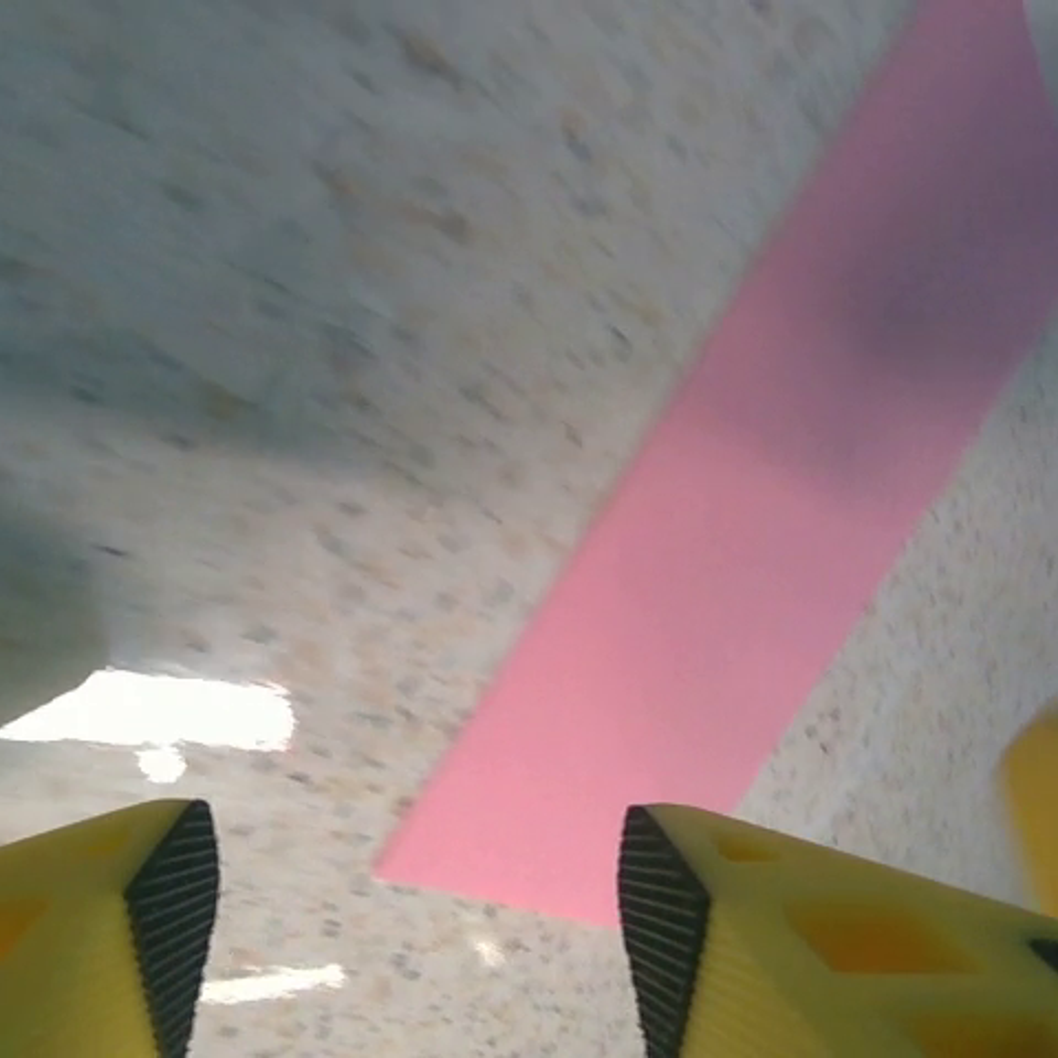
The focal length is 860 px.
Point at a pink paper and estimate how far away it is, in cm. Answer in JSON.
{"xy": [878, 325], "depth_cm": 16.5}
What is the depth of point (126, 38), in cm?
8.2
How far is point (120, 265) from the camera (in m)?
0.089
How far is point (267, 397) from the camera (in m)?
0.104
